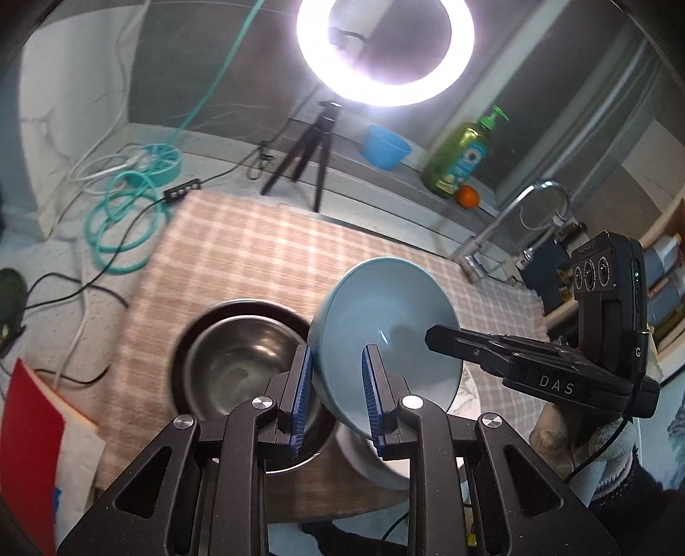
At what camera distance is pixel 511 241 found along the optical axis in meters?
0.75

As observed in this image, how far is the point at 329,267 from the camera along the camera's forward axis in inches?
14.93

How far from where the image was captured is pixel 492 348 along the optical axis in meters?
0.14

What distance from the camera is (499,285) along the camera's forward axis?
62.3 cm

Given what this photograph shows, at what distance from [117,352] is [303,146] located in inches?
15.63

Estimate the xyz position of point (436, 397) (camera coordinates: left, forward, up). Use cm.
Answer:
(-6.5, 15.1, -7.4)

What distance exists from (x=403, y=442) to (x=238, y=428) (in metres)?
0.05

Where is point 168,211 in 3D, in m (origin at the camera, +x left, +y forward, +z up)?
(0.263, 0.337, 0.113)

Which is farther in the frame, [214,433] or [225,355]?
[225,355]

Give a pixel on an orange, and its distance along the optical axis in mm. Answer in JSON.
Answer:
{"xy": [467, 196], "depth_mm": 626}

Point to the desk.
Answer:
[107, 308]

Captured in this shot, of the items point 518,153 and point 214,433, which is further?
point 518,153

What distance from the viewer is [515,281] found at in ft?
2.11

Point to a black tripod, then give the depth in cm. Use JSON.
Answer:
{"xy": [311, 150], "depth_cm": 43.1}

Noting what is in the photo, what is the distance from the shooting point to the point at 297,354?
0.366ft

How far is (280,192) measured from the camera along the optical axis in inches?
18.97

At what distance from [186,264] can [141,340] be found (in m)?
0.11

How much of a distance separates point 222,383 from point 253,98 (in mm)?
473

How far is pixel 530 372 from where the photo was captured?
9.9 cm

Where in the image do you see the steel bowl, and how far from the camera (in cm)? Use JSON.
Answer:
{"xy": [244, 355], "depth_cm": 21.2}
